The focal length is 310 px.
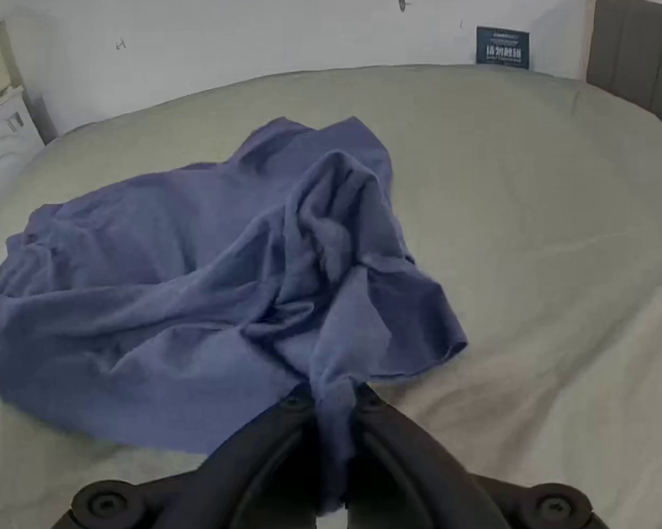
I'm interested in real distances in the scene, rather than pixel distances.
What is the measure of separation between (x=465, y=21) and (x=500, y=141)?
624 millimetres

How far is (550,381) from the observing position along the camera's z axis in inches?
6.02

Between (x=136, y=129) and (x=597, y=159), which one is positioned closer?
(x=597, y=159)

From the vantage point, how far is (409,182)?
1.000 ft

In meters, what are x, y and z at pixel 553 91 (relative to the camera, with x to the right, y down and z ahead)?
(0.493, -0.380, 0.485)

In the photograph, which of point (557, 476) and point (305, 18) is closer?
point (557, 476)

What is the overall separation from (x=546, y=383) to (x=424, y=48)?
91.4 centimetres

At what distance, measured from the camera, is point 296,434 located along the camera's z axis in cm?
7.6

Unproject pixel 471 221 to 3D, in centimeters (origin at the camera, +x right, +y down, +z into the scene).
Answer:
(12.6, -3.8, 25.3)

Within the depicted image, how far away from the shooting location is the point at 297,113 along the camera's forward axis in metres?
0.490

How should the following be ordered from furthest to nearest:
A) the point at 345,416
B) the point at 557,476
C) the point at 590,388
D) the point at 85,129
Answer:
the point at 85,129 > the point at 590,388 > the point at 557,476 > the point at 345,416

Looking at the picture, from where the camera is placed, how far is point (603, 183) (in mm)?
260

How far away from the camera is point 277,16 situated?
0.690 m

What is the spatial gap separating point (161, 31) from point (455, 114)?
985mm

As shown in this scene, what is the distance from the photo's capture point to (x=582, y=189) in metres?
0.259

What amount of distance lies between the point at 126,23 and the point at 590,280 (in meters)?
1.358

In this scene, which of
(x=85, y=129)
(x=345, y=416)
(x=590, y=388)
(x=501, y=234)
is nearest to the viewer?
(x=345, y=416)

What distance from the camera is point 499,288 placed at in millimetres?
204

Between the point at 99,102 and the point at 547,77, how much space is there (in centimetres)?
158.8

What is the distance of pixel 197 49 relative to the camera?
76.8 centimetres

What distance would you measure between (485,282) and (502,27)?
2.959 ft

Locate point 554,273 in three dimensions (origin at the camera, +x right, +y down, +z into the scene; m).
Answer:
(0.178, 0.009, 0.202)
